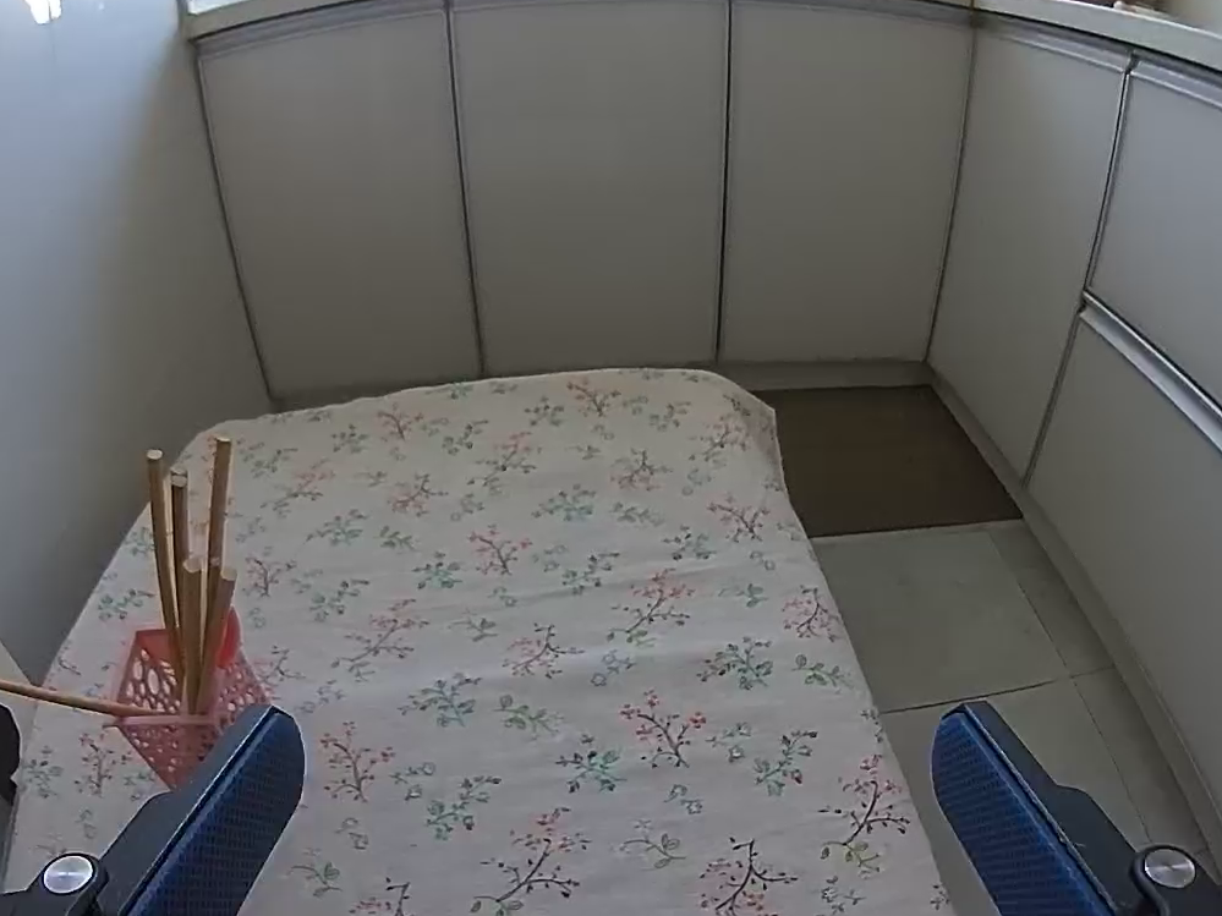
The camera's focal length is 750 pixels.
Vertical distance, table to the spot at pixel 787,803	0.0 inches
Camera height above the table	16.3 inches
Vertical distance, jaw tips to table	11.9 inches
